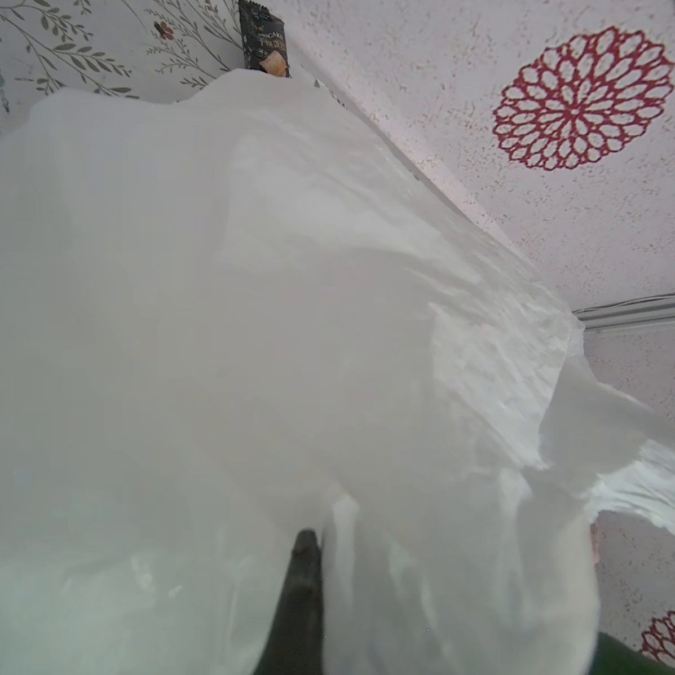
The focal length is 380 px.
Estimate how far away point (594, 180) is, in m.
0.52
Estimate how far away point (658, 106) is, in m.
0.42
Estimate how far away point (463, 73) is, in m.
0.43
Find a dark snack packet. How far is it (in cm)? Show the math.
Pixel: (260, 27)
Opposite edges: (242, 40), (284, 35)
Size in pixels = sqrt((284 - 242)**2 + (40 - 35)**2) = 42 px
True size ~ 4.0 cm
Distance from the camera = focal length * true size / size in pixels = 380 * 4.0 / 42 = 36.2 cm
